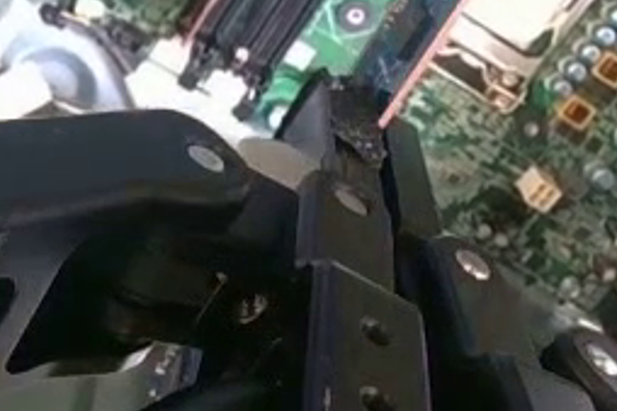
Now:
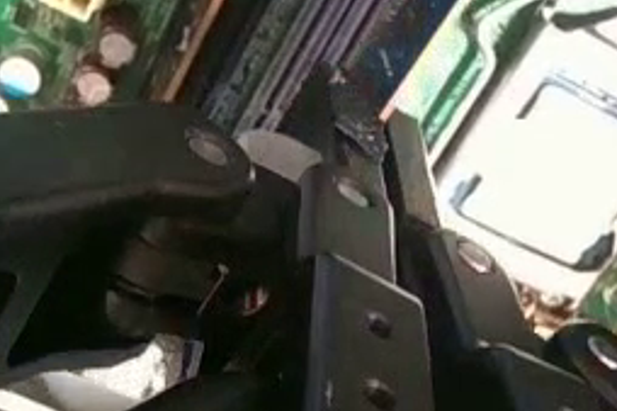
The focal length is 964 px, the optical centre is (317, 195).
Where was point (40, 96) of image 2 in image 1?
out of view
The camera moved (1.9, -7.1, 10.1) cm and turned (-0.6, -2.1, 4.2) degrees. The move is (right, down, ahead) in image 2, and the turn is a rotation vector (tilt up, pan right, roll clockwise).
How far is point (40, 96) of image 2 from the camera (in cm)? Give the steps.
Same point in image 1: out of view, so can't triangulate
Depth by eye ≈ 18.6 cm
